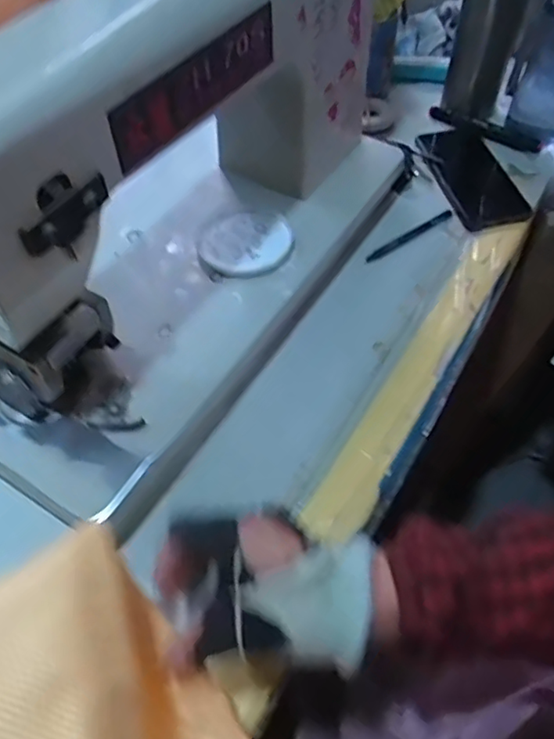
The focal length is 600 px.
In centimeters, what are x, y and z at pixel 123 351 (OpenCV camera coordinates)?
(-12.9, -1.6, 50.5)

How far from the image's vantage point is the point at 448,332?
1.897ft

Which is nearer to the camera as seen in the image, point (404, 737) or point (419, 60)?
point (404, 737)

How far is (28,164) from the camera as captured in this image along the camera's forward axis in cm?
31.2

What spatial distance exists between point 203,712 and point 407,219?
51.5 centimetres

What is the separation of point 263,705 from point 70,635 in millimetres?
178

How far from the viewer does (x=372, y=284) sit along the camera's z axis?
606 mm

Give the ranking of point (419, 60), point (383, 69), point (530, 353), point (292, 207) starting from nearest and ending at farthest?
point (292, 207)
point (383, 69)
point (419, 60)
point (530, 353)

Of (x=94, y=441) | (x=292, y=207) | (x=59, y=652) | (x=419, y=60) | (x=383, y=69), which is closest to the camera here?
(x=59, y=652)

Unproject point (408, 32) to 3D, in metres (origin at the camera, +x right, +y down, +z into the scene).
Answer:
(0.195, -0.501, 0.869)

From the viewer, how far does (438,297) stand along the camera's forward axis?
1.974 ft

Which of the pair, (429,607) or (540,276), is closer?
(429,607)

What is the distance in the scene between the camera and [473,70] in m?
0.737

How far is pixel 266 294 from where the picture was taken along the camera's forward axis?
0.533 meters

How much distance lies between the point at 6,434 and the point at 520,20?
2.297 feet

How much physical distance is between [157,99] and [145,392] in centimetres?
22.0

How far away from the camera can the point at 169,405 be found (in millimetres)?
471

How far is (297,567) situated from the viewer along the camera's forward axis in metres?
0.327

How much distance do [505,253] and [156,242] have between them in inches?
14.18

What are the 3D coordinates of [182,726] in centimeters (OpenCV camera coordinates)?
(-5.5, 20.6, 35.9)

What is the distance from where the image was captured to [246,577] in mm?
335

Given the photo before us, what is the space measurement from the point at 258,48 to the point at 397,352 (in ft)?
0.945

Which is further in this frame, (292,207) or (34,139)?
(292,207)
